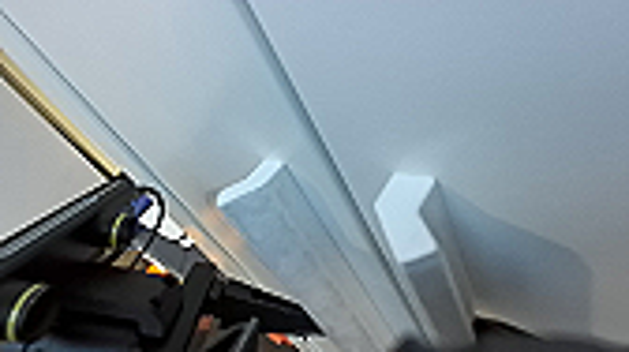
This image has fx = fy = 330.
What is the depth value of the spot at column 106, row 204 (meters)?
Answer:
0.203 meters
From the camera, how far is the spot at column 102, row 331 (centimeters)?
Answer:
16.9 centimeters
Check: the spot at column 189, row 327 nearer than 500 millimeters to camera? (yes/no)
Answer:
yes
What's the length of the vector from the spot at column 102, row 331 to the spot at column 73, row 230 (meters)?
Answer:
0.057 meters
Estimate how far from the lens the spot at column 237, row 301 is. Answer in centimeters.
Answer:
22.9 centimeters
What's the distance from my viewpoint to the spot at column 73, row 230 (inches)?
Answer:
7.1 inches
